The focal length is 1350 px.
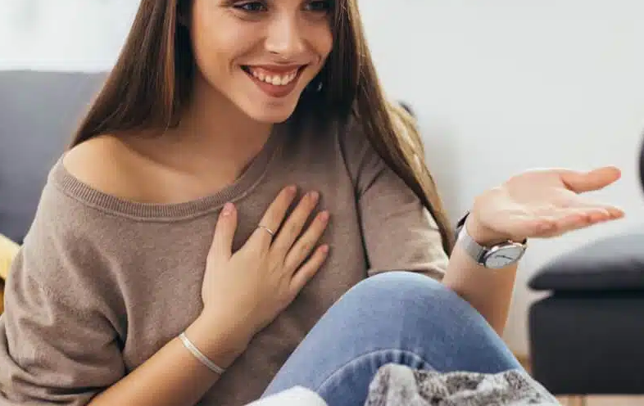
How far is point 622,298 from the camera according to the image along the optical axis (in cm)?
225

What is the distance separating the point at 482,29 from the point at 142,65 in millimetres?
2458

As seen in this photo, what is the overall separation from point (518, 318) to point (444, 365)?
274 centimetres

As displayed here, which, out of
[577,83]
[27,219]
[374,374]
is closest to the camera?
[374,374]

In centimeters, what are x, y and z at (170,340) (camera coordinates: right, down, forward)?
(-14, 13, 128)

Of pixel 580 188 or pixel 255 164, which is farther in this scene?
pixel 255 164

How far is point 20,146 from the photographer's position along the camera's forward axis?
2.88 meters

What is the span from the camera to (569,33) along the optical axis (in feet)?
11.5

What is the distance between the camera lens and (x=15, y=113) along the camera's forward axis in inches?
114

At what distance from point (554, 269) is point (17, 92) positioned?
4.21 feet

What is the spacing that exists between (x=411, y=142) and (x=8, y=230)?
62.4 inches

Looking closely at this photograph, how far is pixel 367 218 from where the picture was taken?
1.37m

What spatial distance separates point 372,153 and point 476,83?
230cm

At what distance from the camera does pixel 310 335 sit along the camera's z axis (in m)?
1.04

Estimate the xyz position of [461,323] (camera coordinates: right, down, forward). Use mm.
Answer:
(105, 91, 1011)

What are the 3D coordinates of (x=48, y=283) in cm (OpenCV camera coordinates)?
(-25, 7, 123)

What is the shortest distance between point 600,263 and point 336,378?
4.46ft

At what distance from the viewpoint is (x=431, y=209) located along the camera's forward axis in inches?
55.1

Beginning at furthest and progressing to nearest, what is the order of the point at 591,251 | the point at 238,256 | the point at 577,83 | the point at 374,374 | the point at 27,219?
the point at 577,83, the point at 27,219, the point at 591,251, the point at 238,256, the point at 374,374

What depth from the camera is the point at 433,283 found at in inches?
40.9

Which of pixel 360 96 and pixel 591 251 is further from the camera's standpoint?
pixel 591 251

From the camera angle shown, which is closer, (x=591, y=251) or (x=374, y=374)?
(x=374, y=374)

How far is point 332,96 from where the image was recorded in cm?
138
